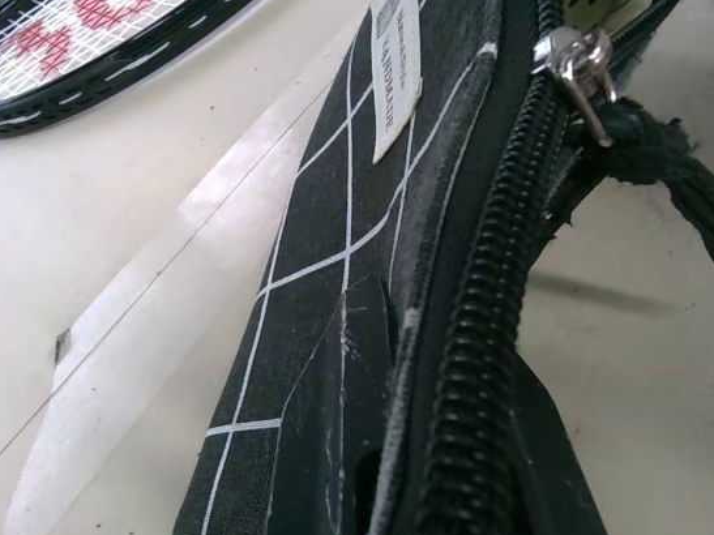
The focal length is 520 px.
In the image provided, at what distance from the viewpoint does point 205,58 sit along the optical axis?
0.851 ft

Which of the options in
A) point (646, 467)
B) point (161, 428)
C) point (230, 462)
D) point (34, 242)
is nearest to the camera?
point (646, 467)

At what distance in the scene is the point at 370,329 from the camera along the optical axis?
2.76 inches

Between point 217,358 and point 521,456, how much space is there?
0.383 ft

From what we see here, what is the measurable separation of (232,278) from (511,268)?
0.431ft

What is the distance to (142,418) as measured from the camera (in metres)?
0.16

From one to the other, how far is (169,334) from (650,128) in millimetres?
151

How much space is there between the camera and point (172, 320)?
0.569 ft

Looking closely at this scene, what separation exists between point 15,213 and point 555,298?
0.787 ft

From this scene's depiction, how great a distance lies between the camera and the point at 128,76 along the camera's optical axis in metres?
0.26

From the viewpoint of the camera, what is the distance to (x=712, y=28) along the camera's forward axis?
16.3 cm

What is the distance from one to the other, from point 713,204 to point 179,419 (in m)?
0.14

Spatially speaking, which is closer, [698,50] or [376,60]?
[376,60]

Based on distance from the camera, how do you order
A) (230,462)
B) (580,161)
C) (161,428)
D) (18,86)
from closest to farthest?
(580,161) < (230,462) < (161,428) < (18,86)

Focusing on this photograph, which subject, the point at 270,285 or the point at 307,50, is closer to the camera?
the point at 270,285

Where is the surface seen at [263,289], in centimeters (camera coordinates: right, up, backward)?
(-2.9, -0.7, -16.1)

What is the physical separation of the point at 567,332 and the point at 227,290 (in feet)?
0.35

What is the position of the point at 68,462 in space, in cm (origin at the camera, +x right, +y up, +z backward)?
(-8.9, -6.0, -15.7)

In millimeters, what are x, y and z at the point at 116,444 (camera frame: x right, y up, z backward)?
(-73, -54, -154)

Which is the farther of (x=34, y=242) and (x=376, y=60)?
(x=34, y=242)

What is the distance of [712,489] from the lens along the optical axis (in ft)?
0.32

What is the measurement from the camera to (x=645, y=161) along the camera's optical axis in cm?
6.9

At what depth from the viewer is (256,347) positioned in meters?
0.14
